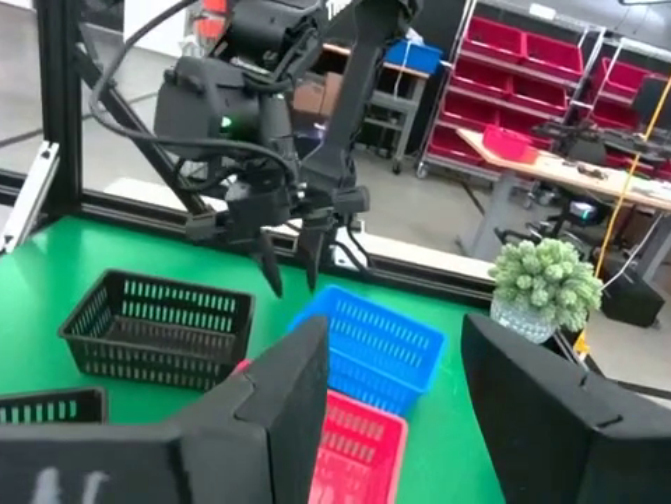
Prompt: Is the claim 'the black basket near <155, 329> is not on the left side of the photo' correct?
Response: No.

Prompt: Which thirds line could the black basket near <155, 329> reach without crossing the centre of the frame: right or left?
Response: Left.

